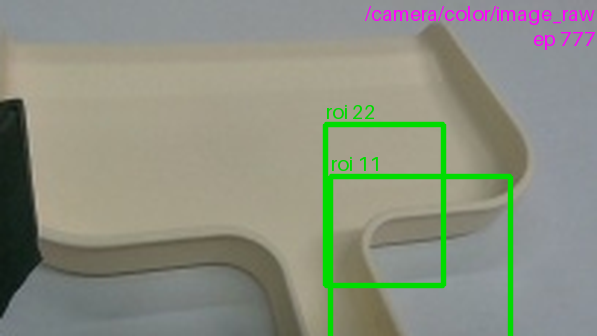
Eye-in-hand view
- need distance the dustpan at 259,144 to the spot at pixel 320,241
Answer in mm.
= 42
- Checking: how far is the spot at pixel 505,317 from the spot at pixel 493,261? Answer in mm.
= 19
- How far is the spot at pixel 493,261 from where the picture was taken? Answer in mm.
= 207
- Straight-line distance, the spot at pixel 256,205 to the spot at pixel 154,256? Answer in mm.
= 39
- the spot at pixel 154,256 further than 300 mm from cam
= no
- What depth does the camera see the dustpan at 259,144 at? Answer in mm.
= 218
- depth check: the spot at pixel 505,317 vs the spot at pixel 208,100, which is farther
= spot at pixel 208,100
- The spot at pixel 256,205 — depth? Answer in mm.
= 200
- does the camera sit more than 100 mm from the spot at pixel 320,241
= yes
